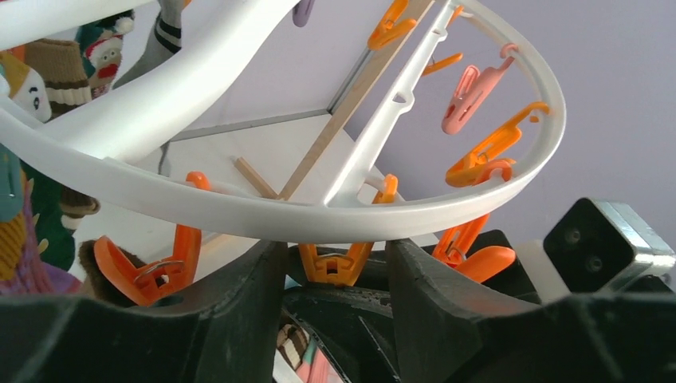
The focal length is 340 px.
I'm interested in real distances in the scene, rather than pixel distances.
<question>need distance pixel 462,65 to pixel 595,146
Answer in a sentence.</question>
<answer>In the real scene, pixel 462,65 and pixel 595,146 are separated by 35.4 centimeters, point to point.</answer>
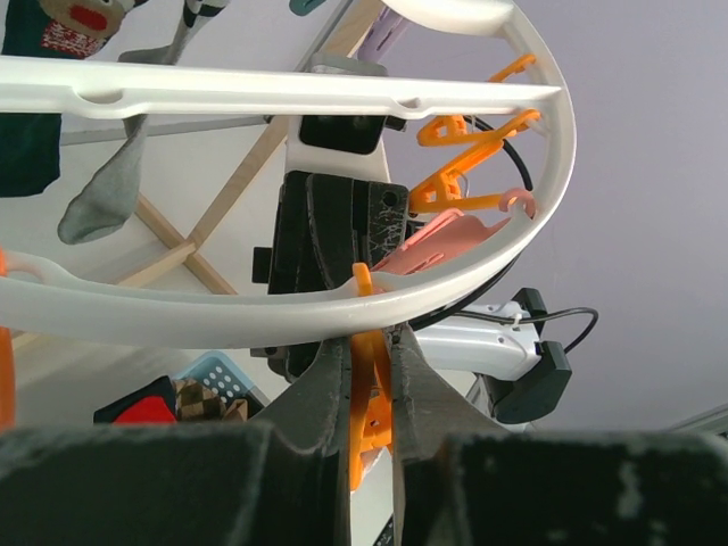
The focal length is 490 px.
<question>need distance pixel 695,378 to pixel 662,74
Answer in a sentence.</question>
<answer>In the real scene, pixel 695,378 and pixel 662,74 are separated by 53.9 centimeters, point to point.</answer>
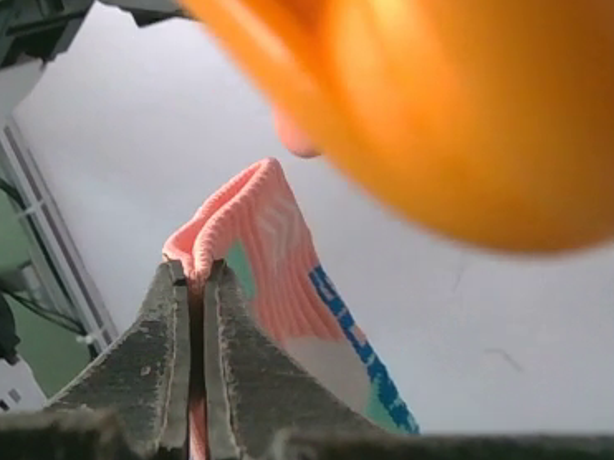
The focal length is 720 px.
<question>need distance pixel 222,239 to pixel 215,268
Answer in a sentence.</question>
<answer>In the real scene, pixel 222,239 and pixel 215,268 are separated by 1.9 centimeters, point to point.</answer>
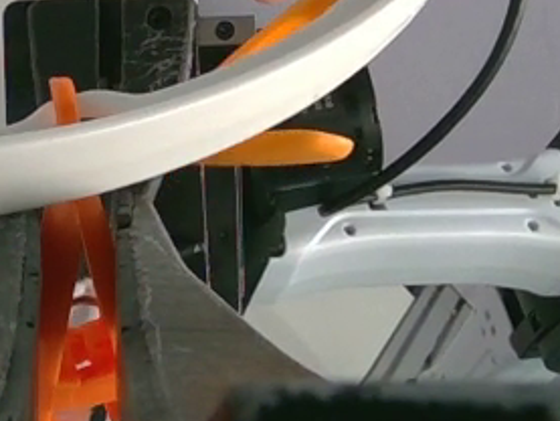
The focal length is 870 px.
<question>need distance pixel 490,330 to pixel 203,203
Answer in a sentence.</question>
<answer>In the real scene, pixel 490,330 and pixel 203,203 are separated by 36.0 centimeters, point to point.</answer>
